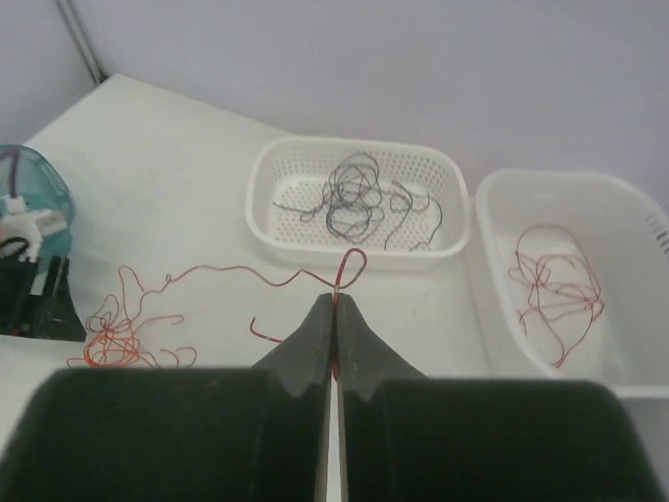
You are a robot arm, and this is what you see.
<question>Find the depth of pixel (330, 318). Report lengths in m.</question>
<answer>0.11</answer>
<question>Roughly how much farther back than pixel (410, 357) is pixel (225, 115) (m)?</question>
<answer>0.26</answer>
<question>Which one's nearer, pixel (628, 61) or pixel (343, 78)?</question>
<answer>pixel (628, 61)</answer>
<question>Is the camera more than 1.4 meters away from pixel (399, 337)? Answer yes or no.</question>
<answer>no</answer>
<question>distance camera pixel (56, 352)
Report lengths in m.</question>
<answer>0.57</answer>
